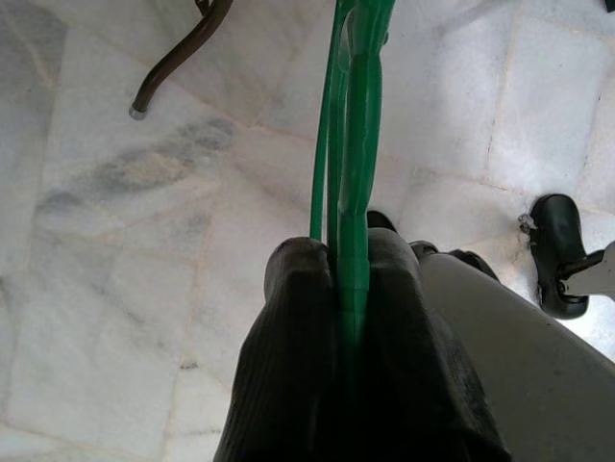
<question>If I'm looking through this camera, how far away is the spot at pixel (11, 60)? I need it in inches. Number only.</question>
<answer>25.4</answer>
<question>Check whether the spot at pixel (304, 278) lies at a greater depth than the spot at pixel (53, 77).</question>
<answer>no</answer>
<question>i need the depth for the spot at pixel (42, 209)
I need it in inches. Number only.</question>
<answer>26.2</answer>
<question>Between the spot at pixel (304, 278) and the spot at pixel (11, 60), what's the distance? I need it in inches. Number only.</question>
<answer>32.1</answer>
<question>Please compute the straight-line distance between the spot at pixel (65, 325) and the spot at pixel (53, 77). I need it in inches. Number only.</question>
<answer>16.8</answer>
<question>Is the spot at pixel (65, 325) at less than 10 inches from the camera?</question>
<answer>no</answer>
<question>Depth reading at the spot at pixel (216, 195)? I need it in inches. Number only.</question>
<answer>24.9</answer>
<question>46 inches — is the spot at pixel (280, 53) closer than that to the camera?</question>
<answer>yes</answer>
